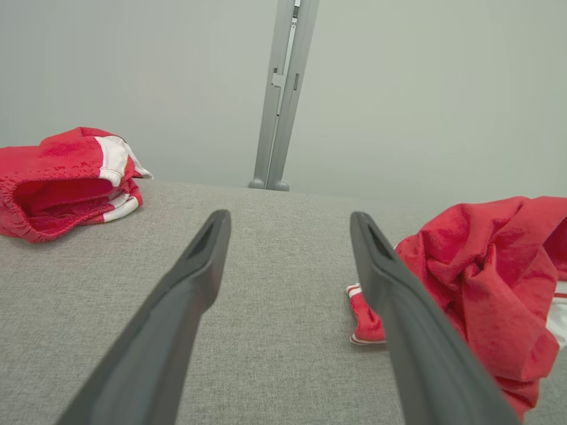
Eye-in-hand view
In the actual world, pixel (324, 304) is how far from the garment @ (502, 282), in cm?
Somewhere around 13.1 cm.
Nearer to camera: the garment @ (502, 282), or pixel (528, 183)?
Should be the garment @ (502, 282).
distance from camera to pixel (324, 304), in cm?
Depth: 25.9 cm.
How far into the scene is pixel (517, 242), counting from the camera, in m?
I'd estimate 0.208 m.
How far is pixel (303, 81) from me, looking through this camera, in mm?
Roughly 648 mm.
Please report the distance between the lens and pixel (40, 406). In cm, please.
It's roughly 16.2 cm from the lens.
